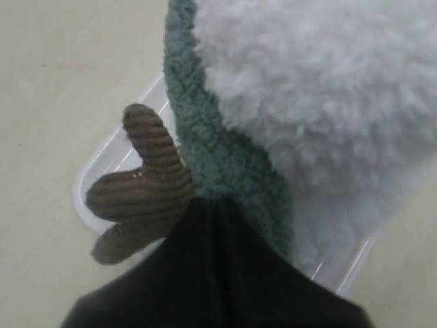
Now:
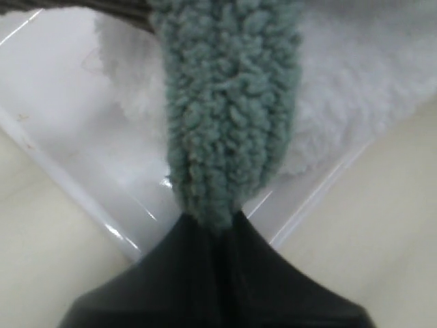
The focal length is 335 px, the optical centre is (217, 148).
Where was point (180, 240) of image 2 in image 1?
on the gripper
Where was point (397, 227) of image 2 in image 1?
[432, 271]
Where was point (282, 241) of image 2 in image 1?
hidden
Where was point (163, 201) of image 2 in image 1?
hidden
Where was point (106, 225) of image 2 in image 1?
hidden
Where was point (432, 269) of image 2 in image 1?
out of view
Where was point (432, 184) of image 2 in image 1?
out of view
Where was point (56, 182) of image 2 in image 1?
hidden
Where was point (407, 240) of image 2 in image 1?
out of view
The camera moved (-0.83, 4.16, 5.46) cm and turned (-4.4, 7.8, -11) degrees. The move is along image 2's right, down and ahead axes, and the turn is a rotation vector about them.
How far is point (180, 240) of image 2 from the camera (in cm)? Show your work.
Same point in image 1: it moves with the camera, so can't triangulate
Depth ≈ 8.4 cm
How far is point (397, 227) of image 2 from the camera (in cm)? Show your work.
Same point in image 1: (432, 271)
Lens distortion: small
Without the rotation = (432, 271) rotated by (4.4, -7.8, 11) degrees = (346, 266)
Shift in x = 346 - 397 = -51 px
Pixels from centre = 346 - 217 = 129 px
Depth = (focal length × move right - pixels from centre × move ahead) / shift = (335 × (-0.83) - 129 × 5.46) / (-51) = (-278.05 - 704.34) / (-51) = -982.39 / (-51) = 19.3 cm
